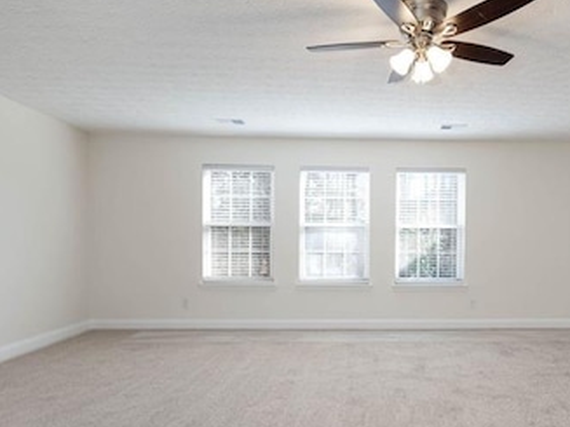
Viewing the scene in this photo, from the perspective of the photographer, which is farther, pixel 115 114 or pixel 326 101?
pixel 115 114

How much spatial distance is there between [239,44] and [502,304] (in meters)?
4.55

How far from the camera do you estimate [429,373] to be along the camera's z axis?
12.1 feet

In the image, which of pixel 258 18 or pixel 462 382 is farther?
pixel 462 382

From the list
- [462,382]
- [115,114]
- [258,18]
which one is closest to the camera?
[258,18]

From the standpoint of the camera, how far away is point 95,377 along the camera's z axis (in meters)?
3.99

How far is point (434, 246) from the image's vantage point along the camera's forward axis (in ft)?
19.2

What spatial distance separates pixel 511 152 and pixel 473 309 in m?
2.12

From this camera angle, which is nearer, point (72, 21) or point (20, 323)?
point (72, 21)

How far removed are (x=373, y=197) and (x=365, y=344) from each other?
194 cm

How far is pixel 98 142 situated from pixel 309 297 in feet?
10.7

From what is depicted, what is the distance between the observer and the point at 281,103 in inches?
179

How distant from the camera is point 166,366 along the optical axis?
4236 millimetres

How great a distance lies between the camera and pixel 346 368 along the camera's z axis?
394 cm

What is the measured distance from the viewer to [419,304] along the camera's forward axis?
18.8 feet

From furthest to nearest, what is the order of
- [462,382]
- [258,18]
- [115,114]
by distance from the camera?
[115,114]
[462,382]
[258,18]

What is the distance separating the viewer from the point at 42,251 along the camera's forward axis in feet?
17.7

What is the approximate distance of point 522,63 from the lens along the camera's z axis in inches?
127

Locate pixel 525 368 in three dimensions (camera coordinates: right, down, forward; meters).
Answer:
(2.15, 1.38, 3.72)

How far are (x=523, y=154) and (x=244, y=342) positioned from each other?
4.24m

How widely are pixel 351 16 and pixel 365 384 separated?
2589mm

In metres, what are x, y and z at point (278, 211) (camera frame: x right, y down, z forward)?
(-0.04, 0.00, 6.00)

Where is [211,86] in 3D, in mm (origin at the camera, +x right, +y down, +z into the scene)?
(-569, -1048, 4169)
